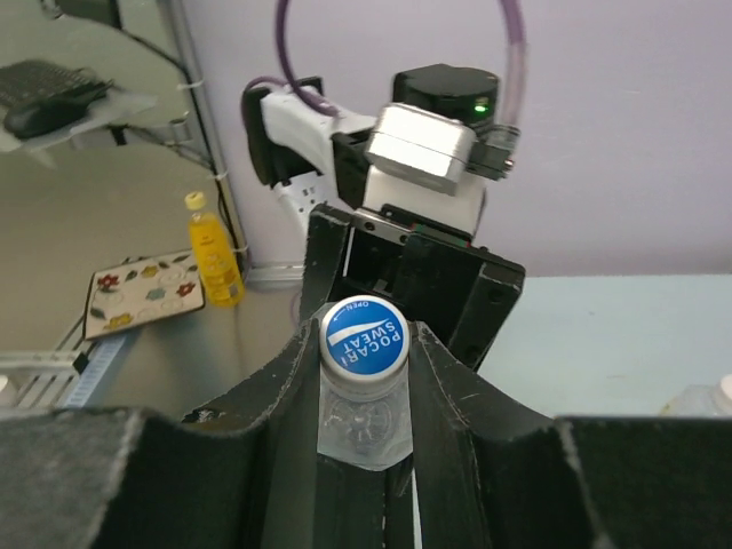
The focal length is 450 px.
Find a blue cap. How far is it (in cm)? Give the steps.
Location: (364, 332)
Edge pixels: (364, 296), (364, 383)
Size in the image = 383 − 296 = 87 px
Actual size ≈ 2.6 cm
Depth = focal length × actual size / size in the image = 450 × 2.6 / 87 = 13.4 cm
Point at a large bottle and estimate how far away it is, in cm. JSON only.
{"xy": [364, 431], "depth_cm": 16.0}
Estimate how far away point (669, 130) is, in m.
0.73
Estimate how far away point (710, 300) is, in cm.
78.5
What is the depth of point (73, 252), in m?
0.96
